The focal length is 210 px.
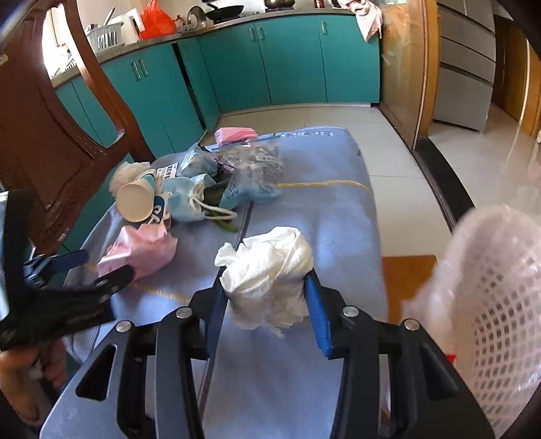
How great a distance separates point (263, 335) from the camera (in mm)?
148

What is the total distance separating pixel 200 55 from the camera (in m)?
1.093

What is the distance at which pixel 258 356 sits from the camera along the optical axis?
137 mm

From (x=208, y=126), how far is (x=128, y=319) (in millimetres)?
1386

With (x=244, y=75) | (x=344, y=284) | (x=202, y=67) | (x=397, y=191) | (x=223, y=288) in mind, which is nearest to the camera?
(x=223, y=288)

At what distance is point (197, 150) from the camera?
268 millimetres

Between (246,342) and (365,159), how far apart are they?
3.347 feet

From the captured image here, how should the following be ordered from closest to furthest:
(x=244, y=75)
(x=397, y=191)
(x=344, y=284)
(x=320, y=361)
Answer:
(x=320, y=361)
(x=344, y=284)
(x=397, y=191)
(x=244, y=75)

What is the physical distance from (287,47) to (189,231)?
57.66 inches

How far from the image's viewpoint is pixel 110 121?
21.88 inches

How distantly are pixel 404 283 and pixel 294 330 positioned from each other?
11.58 inches

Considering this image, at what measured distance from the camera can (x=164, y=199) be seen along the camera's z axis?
25.9 cm

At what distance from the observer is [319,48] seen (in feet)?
3.456

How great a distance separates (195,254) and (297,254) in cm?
14.2

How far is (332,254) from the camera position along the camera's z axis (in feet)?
0.597

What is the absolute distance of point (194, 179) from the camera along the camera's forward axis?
8.57 inches

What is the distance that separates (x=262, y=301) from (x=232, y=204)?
13.9 cm

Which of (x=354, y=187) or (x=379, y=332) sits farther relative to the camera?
(x=354, y=187)

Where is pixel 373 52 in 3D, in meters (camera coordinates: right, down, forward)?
(0.718, -1.155, 0.989)

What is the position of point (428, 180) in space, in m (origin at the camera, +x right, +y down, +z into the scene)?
(0.747, -0.183, 0.787)

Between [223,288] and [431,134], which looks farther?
[431,134]

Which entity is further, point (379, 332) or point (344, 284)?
point (344, 284)

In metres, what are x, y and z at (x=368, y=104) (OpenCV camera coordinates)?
(0.759, -0.886, 1.331)
